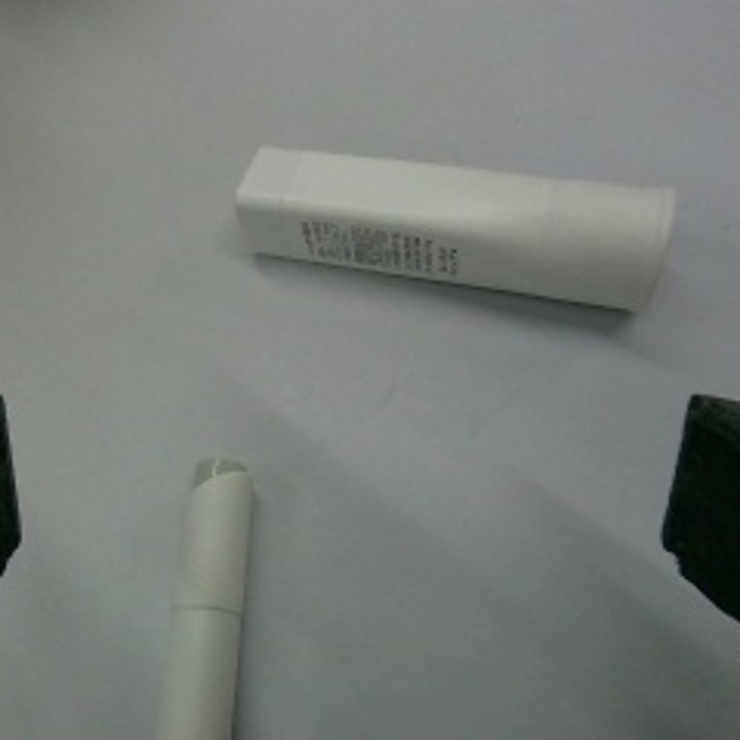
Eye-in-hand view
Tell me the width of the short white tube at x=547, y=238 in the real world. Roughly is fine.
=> ~2 cm
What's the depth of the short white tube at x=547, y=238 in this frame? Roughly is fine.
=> ~13 cm
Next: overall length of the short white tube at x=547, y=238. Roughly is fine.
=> ~9 cm
